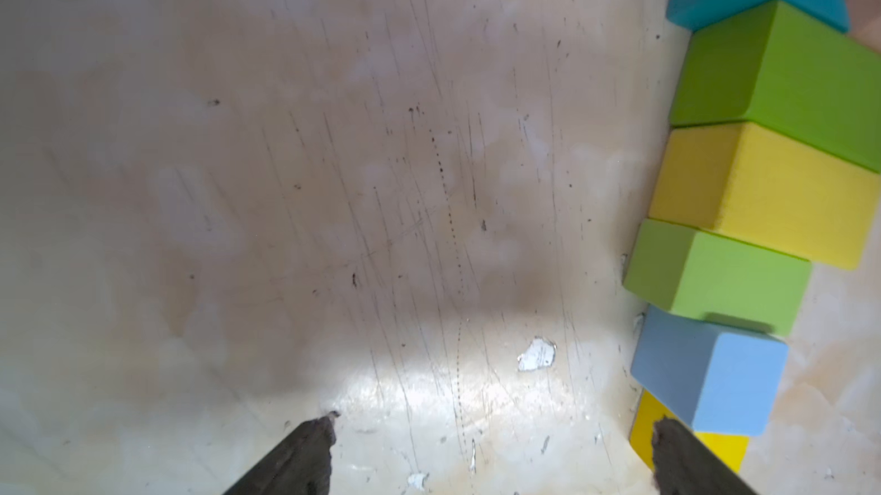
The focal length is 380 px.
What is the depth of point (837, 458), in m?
0.180
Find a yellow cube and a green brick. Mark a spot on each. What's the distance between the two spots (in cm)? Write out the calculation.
Yellow cube: at (747, 183), depth ~ 10.3 cm
Green brick: at (773, 69), depth ~ 9.9 cm
Difference across the image ~ 2.8 cm
Depth difference = 10.3 - 9.9 = 0.4 cm
Total distance = sqrt(difference across the image**2 + depth difference**2) = sqrt(2.8**2 + 0.4**2) = 2.8 cm
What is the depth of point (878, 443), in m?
0.186
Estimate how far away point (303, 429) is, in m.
0.091
